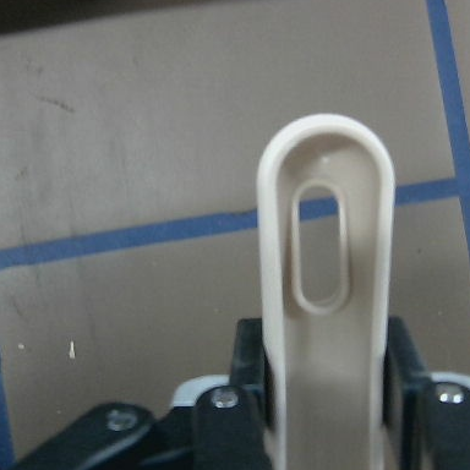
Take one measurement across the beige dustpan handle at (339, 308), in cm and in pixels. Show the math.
True span ≈ 3.0 cm
Opposite edges: (263, 308), (387, 308)
Span in pixels = 387 − 263 = 124 px
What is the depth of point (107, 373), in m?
0.268
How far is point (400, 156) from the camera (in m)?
0.278
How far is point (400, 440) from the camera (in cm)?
12.5
